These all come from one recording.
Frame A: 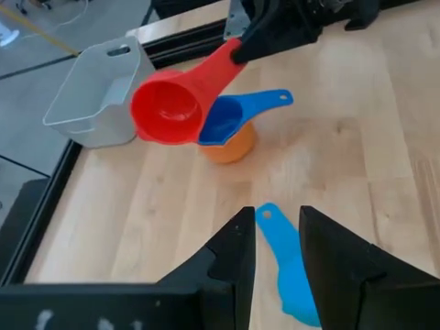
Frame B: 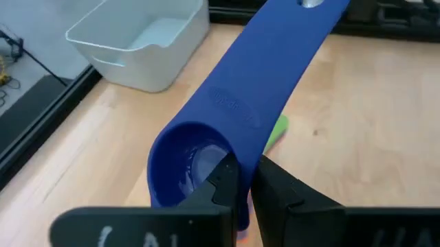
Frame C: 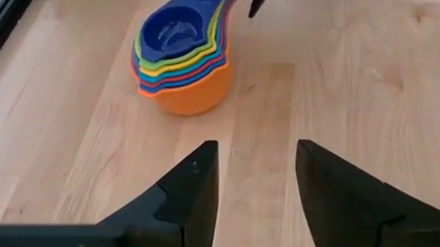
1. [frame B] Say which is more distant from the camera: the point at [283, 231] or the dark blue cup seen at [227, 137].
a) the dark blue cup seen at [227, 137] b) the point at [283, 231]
a
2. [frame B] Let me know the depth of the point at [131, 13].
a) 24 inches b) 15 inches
b
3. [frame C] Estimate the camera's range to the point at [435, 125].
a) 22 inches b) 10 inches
b
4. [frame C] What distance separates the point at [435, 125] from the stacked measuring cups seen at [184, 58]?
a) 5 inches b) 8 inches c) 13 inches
b
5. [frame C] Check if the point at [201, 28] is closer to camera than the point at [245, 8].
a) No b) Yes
b
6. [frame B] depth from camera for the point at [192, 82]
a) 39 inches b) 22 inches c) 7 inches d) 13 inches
d
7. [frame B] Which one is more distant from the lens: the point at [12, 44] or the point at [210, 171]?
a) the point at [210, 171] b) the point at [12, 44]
b
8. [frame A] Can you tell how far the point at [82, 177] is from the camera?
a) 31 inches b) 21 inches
b
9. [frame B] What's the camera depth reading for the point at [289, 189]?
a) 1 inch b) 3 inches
b
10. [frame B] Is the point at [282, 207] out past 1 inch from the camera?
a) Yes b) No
a
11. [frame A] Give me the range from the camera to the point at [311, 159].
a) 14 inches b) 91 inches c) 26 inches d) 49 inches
a
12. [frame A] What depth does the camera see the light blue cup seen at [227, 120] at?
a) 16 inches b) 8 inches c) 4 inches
a
